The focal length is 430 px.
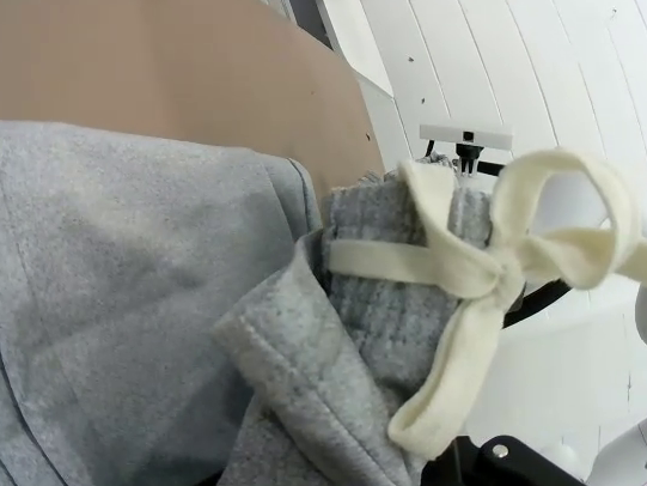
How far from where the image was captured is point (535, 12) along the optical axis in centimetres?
136.3

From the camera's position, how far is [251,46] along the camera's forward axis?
0.320 m

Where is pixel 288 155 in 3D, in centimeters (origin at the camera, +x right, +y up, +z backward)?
(-2.7, 6.9, -33.6)

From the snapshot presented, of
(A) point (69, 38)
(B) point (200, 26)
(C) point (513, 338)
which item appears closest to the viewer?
(A) point (69, 38)

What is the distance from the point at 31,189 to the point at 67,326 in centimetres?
4.8

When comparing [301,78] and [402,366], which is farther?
[301,78]

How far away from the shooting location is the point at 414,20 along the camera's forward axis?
1470 mm

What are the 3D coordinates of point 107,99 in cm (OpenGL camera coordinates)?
(-9.4, 6.2, -16.5)

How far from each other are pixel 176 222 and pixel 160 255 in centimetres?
2.1

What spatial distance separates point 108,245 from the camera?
151 mm

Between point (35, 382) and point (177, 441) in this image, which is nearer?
point (35, 382)

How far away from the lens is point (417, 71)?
1.519 metres

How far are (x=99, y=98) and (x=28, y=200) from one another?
0.207 feet

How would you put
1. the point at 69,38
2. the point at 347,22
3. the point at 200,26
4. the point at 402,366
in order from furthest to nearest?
the point at 347,22 > the point at 200,26 > the point at 69,38 > the point at 402,366

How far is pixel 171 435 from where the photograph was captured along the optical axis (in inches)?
6.03

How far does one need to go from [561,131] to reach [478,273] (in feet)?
5.552

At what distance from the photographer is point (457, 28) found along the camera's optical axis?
4.738ft

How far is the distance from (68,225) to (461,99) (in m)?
1.599

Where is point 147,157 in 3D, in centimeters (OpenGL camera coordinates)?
(-8.0, 3.9, -18.2)

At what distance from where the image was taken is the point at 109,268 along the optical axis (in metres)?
0.149

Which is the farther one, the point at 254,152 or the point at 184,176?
the point at 254,152

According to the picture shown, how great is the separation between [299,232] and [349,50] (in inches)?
22.86

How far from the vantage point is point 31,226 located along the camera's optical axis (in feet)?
0.394
